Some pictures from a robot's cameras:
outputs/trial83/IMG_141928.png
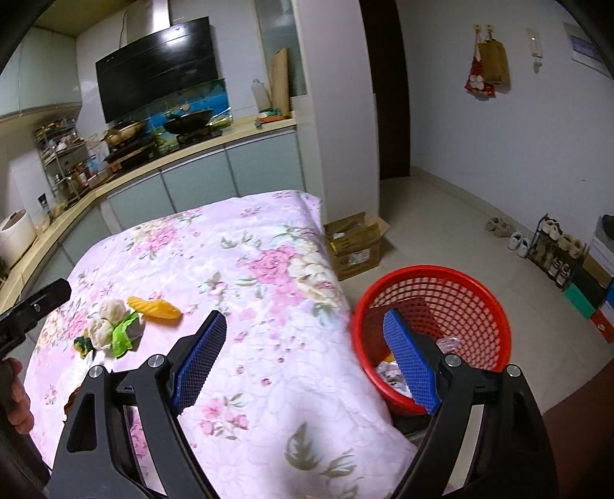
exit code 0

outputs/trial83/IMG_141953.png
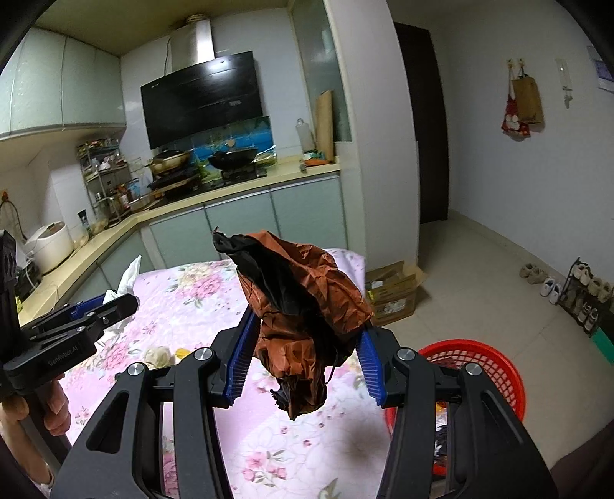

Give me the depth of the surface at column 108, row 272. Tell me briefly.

Around 779 millimetres.

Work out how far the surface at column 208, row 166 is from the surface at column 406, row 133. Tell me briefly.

Straight line: 1340 millimetres.

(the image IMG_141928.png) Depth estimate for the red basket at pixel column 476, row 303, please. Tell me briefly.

It's 263 millimetres away.

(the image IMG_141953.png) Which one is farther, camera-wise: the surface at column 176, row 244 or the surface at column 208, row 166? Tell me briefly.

My answer is the surface at column 208, row 166.

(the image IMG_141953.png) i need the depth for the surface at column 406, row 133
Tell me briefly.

Roughly 905 millimetres.

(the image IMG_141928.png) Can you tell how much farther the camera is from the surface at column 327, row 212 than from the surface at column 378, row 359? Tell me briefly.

Something like 818 millimetres.

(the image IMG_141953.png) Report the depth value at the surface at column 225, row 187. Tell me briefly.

Its depth is about 1164 millimetres.

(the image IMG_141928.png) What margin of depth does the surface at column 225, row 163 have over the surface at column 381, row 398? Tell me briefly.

by 920 millimetres

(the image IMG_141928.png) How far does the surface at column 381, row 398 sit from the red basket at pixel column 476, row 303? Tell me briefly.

About 197 millimetres apart.

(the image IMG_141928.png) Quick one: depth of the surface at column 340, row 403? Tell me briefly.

170 millimetres, roughly.

